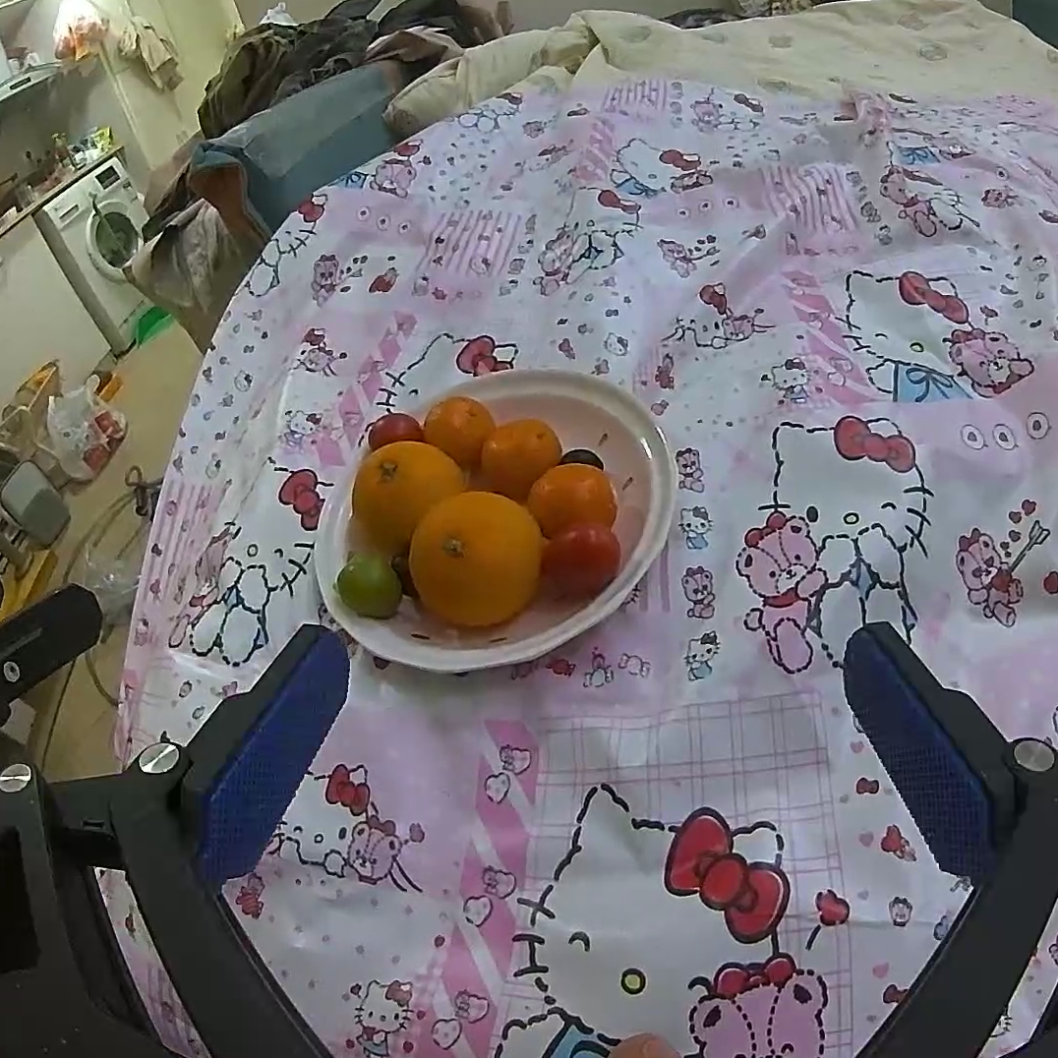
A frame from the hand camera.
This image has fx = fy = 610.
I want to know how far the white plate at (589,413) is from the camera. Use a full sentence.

The distance from the camera to the white plate at (589,413) is 35 centimeters.

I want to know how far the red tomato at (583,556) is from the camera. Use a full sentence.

The distance from the camera to the red tomato at (583,556) is 26 centimeters.

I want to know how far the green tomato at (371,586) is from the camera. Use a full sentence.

The distance from the camera to the green tomato at (371,586) is 27 centimeters.

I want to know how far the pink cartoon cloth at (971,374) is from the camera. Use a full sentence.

The distance from the camera to the pink cartoon cloth at (971,374) is 31 centimeters.

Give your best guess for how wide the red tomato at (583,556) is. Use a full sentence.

To fit around the red tomato at (583,556), the fingers should spread 3 centimeters.

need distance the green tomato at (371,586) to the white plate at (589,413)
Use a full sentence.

Measured point to point, the green tomato at (371,586) and the white plate at (589,413) are 16 centimeters apart.

